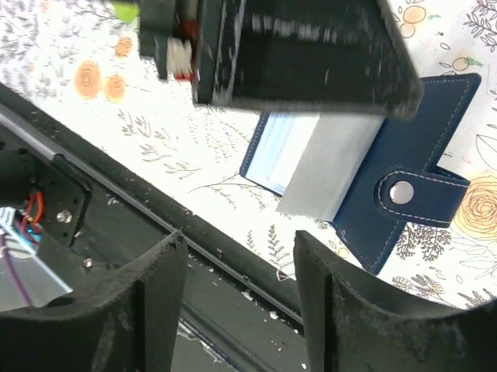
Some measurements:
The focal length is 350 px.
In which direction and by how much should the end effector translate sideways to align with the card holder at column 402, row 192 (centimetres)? right by 8.0
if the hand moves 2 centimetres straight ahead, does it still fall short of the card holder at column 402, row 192 Yes
